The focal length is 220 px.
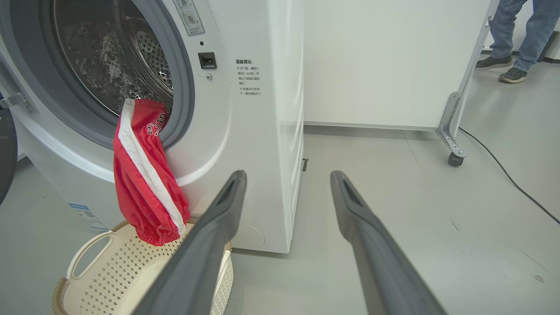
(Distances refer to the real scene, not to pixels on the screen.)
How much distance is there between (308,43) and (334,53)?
0.10m

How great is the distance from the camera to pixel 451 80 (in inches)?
30.57

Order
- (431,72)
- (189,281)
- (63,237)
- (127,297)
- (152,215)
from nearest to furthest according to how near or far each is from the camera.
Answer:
1. (189,281)
2. (152,215)
3. (127,297)
4. (63,237)
5. (431,72)

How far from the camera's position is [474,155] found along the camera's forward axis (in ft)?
2.79

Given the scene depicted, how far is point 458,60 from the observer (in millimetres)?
735

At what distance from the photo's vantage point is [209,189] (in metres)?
0.42

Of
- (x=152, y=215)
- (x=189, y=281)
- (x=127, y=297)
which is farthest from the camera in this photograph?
(x=127, y=297)

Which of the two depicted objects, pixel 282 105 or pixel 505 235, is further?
pixel 505 235

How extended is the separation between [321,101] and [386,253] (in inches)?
36.19

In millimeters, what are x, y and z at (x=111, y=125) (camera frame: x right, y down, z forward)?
(-347, -101, 435)

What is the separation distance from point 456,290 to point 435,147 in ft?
2.16

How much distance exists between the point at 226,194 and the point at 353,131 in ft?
3.59

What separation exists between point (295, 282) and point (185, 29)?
52.6cm

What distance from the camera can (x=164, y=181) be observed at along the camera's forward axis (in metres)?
0.38

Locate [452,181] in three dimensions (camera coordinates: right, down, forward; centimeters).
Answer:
(61.0, 2.5, 73.7)

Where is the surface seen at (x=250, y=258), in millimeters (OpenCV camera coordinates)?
(-76, 221, 563)

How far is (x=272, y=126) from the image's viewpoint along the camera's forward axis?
0.32 m

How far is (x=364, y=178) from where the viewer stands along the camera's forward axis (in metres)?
0.79

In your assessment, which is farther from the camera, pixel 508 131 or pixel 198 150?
pixel 508 131

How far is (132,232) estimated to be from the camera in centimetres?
49.3

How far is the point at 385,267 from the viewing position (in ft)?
0.22

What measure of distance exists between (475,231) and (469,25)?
0.67 m

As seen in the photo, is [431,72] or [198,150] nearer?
[198,150]
